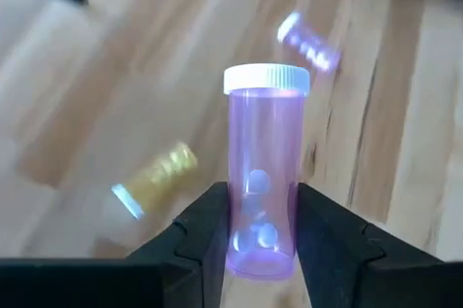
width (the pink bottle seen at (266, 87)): 2.1 centimetres
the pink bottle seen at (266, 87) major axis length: 6.5 centimetres
